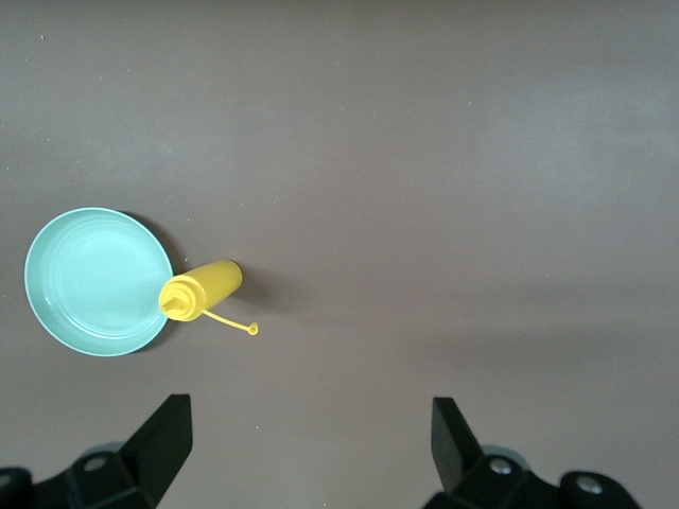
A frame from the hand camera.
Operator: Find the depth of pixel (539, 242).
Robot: ~52.5 cm
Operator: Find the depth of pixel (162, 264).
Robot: ~53.6 cm
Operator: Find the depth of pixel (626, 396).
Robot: ~54.8 cm
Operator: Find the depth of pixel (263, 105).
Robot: ~51.5 cm
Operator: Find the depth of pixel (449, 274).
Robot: ~53.5 cm
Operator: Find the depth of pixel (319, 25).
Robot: ~50.0 cm
